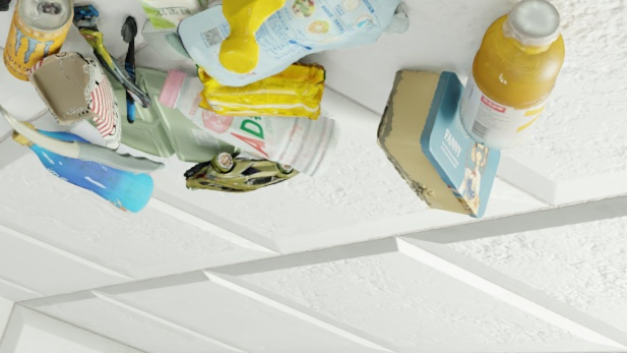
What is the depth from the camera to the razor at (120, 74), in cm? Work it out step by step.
Edges: (79, 4), (147, 107)
True size parallel to the image plane: about 13.0 cm
Apparent size = sqrt((147 - 79)^2 + (107 - 4)^2) = 123 px
Focal length: about 930 px
Distance = focal length * true size / apparent size = 930 * 13.0 / 123 = 98.3 cm
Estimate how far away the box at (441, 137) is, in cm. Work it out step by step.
Edges: (398, 70), (480, 217)
True size parallel to the image plane: about 16.3 cm
Apparent size = sqrt((480 - 398)^2 + (217 - 70)^2) = 168 px
Distance = focal length * true size / apparent size = 930 * 16.3 / 168 = 90.2 cm
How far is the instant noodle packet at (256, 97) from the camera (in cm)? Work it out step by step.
Edges: (203, 86), (324, 90)
True size parallel to the image plane: about 12.1 cm
Apparent size = sqrt((324 - 203)^2 + (90 - 86)^2) = 121 px
Distance = focal length * true size / apparent size = 930 * 12.1 / 121 = 93.0 cm
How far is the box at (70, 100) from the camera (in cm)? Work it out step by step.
Edges: (53, 54), (113, 149)
True size parallel to the image plane: about 12.2 cm
Apparent size = sqrt((113 - 53)^2 + (149 - 54)^2) = 112 px
Distance = focal length * true size / apparent size = 930 * 12.2 / 112 = 101.3 cm
